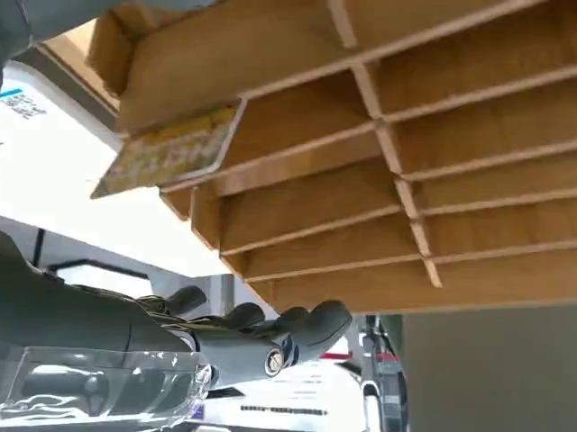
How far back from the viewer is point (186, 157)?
0.419 feet

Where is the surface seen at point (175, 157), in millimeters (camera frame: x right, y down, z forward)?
(-39, -20, 131)

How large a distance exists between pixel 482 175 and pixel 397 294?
83mm

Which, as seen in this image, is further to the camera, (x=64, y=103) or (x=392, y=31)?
(x=64, y=103)

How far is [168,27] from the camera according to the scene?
172 millimetres

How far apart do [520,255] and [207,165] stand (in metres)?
0.167

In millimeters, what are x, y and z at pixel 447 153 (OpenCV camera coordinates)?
(61, -24, 156)

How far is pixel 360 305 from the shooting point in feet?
0.751

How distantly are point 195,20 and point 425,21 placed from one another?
0.096 meters

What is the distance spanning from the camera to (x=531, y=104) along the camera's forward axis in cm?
15.2

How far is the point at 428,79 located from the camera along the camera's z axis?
14.2 cm

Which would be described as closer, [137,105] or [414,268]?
[137,105]

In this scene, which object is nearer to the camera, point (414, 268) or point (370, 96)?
point (370, 96)

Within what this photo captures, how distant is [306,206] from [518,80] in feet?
0.327

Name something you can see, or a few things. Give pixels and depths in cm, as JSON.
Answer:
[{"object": "yellow card", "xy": [170, 153], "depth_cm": 13.4}, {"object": "box", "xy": [456, 135], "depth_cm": 15.8}]

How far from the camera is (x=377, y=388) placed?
83.75 inches

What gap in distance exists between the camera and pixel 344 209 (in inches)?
7.31

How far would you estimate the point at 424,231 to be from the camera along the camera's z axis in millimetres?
182
